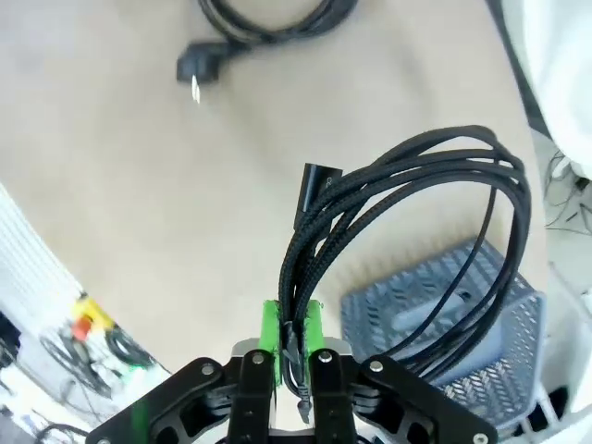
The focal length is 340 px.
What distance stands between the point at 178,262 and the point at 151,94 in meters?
0.19

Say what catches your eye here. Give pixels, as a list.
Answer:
- held cable (416, 185)

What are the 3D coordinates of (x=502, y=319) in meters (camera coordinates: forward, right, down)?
(0.409, 0.294, 0.130)

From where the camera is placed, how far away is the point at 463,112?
0.29 metres

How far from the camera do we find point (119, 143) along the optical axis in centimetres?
30.7

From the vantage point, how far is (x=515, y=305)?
249 millimetres

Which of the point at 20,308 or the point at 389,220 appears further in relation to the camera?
the point at 20,308

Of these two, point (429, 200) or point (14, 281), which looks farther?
point (14, 281)

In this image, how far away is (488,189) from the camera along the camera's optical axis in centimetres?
32.8

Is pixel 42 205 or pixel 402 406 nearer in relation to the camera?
pixel 402 406

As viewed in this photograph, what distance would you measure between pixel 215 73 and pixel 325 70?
0.10m

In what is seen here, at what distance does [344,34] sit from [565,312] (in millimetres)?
2263

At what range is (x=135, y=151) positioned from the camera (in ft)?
1.02

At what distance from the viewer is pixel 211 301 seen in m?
0.41

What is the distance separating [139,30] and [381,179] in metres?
0.28

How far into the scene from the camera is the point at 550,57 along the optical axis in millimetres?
199

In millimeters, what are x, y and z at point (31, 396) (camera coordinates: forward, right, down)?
(841, -991, 622)

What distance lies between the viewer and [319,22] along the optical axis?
24.5 cm
